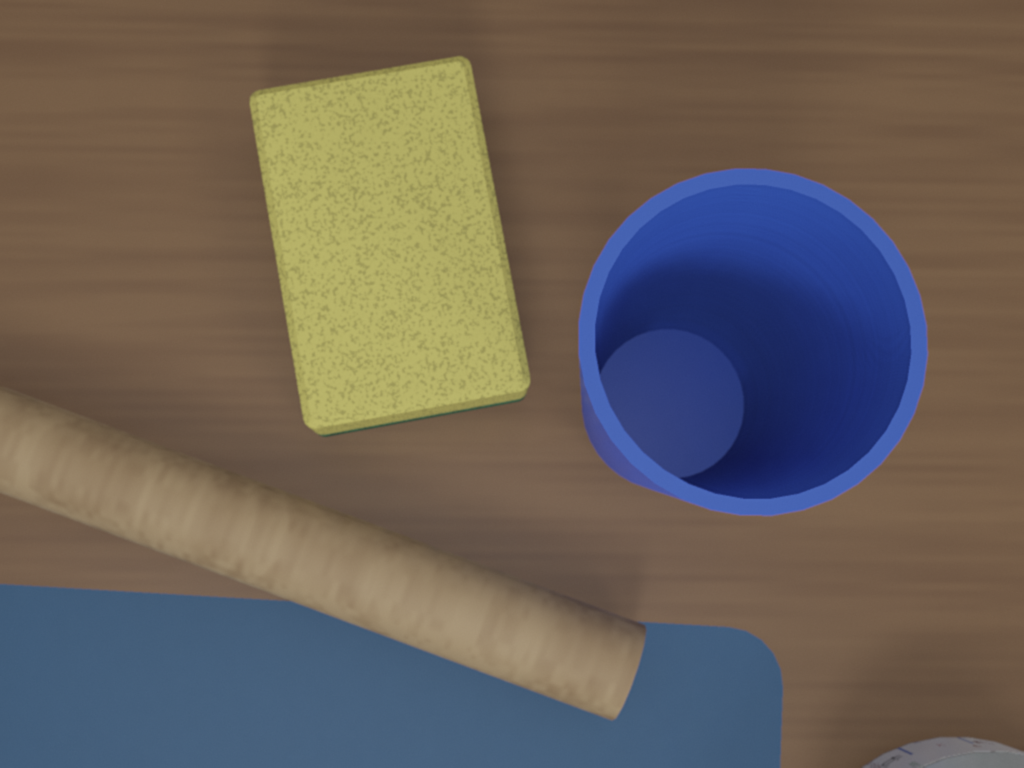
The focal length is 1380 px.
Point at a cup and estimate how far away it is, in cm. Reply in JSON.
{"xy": [749, 344], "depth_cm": 34.5}
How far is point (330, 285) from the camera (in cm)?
34.0
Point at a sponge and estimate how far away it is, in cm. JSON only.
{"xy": [389, 247], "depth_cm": 34.2}
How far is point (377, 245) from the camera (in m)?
0.342
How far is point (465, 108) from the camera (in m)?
0.347
